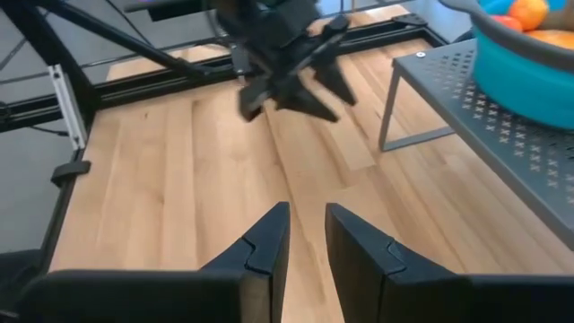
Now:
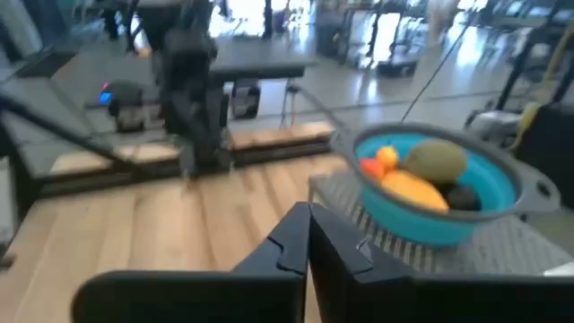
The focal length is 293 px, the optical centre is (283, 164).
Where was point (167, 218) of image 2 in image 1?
[226, 122]
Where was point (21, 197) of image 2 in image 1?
[83, 107]
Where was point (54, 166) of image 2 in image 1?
[108, 75]
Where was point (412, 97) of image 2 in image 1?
out of view
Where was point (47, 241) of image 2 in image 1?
[116, 148]
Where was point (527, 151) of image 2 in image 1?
out of view
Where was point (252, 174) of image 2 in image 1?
hidden
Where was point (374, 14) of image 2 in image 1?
out of view
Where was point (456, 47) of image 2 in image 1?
out of view
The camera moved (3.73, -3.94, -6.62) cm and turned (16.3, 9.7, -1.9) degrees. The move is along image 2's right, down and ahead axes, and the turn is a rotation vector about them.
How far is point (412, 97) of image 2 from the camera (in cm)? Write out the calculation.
Same point in image 1: out of view, so can't triangulate
Depth: about 352.2 cm
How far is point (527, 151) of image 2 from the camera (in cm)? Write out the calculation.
Same point in image 1: out of view, so can't triangulate
Depth: about 201.3 cm
